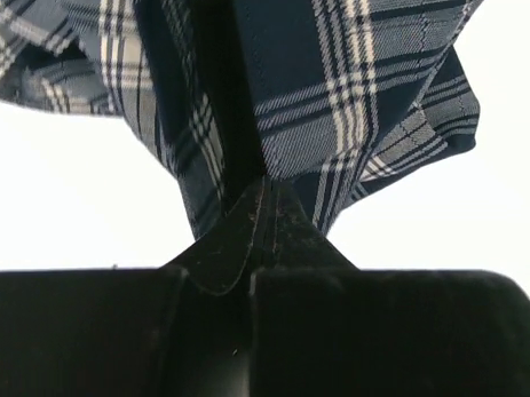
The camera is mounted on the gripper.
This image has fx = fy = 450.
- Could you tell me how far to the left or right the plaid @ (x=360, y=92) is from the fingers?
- 31 mm right.
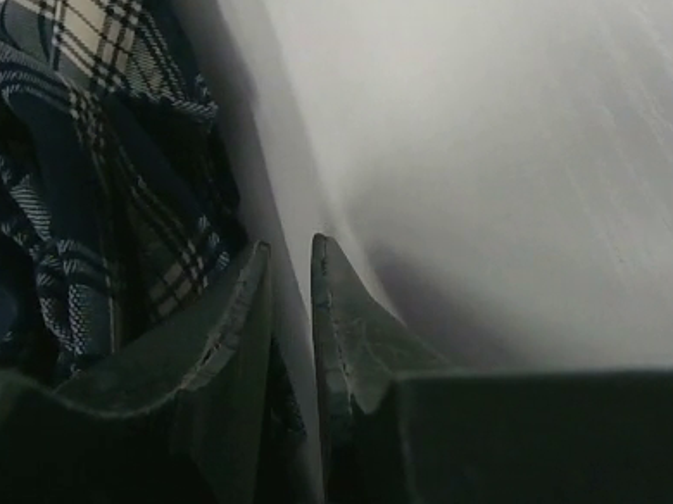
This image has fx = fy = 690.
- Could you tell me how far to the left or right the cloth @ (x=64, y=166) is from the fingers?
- 60 mm left.
